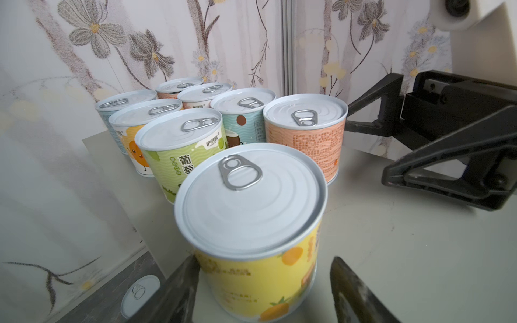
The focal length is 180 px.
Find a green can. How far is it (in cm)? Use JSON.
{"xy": [184, 137], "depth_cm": 14.7}
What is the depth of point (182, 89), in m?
0.265
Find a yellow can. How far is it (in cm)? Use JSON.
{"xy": [250, 204], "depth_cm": 8.4}
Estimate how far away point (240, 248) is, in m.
0.066
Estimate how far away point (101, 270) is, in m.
0.492
